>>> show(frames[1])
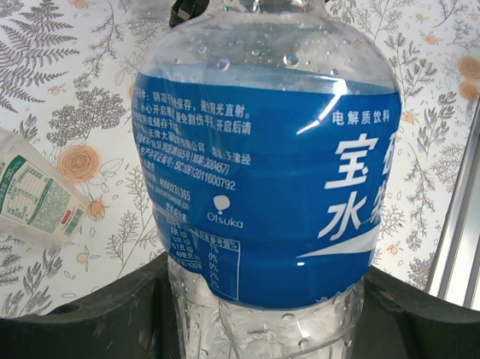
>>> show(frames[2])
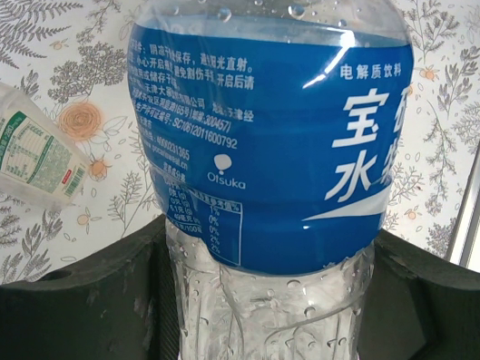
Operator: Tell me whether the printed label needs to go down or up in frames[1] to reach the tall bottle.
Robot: Up
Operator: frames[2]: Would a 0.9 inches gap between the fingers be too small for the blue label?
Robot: Yes
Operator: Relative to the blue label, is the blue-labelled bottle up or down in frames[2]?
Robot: Up
